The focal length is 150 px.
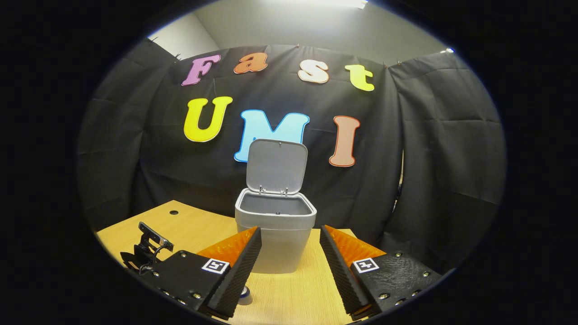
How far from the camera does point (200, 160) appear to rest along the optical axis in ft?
2.24

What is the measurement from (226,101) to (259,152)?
1.602ft

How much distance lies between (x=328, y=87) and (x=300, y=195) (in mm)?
666

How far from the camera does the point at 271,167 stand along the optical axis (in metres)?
0.47

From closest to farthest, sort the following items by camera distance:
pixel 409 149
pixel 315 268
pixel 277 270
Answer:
pixel 277 270 → pixel 315 268 → pixel 409 149

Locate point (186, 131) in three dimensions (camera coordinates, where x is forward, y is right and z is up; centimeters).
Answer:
(65.2, -60.9, 23.1)

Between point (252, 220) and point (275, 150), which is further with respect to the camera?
point (275, 150)

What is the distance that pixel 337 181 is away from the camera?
2.444 ft

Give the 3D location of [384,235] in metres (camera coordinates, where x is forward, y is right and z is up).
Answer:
(0.659, 0.575, -0.486)

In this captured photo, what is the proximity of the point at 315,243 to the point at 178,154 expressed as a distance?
0.93 meters

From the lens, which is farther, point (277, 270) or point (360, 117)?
point (360, 117)

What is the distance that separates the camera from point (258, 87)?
0.66 m

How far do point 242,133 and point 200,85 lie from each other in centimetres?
51.8

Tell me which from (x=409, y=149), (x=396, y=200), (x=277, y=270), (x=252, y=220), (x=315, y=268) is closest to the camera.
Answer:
(x=252, y=220)

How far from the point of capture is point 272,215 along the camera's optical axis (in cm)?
28.3

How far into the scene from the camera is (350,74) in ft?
2.21

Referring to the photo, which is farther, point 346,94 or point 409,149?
point 346,94

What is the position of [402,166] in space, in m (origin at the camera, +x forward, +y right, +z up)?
(0.654, 0.640, 0.002)

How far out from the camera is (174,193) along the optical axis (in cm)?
68.5

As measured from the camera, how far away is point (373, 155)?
71.3cm

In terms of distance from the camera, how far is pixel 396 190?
0.66 metres

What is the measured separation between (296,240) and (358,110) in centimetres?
77.0

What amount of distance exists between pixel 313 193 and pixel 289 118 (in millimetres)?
453
